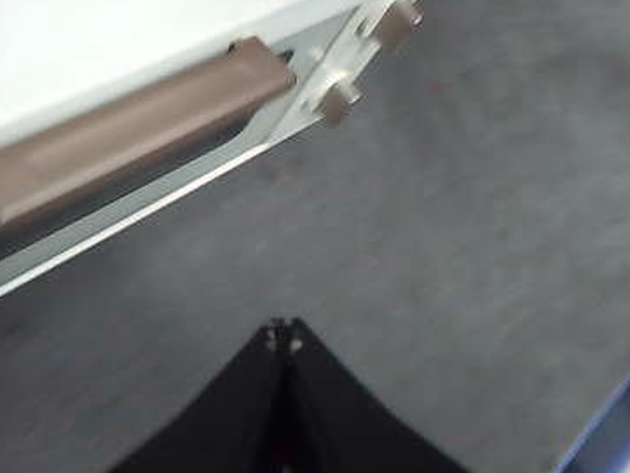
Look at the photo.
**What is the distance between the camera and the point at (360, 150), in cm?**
57.2 cm

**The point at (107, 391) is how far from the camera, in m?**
0.429 m

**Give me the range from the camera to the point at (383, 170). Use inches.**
22.6 in

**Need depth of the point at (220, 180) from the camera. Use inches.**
20.3 in

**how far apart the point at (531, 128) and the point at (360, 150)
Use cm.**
16.8 cm

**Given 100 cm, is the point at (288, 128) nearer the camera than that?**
Yes

